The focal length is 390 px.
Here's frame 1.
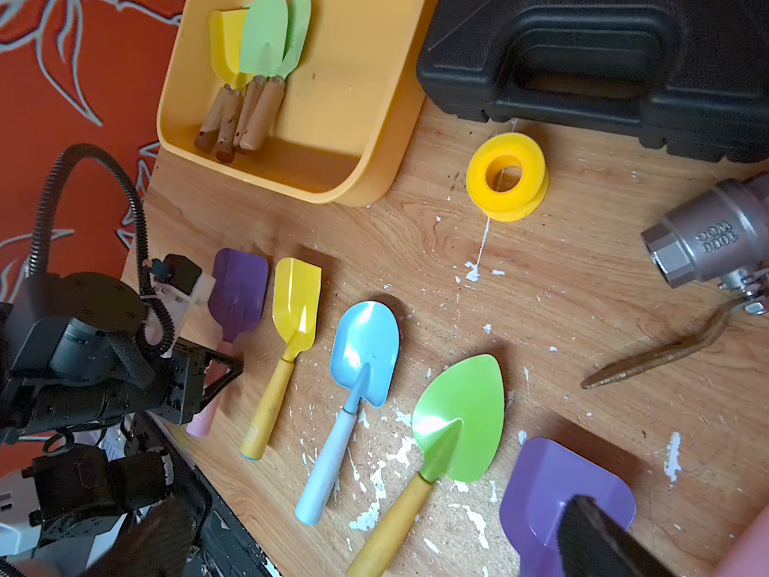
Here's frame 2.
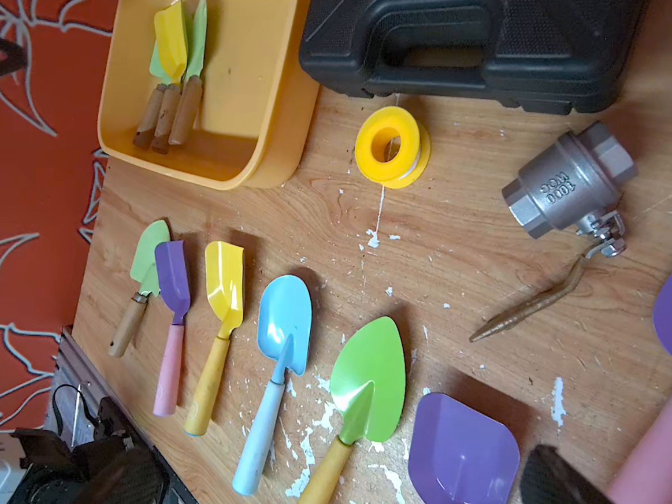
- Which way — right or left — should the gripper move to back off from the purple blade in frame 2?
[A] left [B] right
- [A]
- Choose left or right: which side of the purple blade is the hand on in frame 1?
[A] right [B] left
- [A]
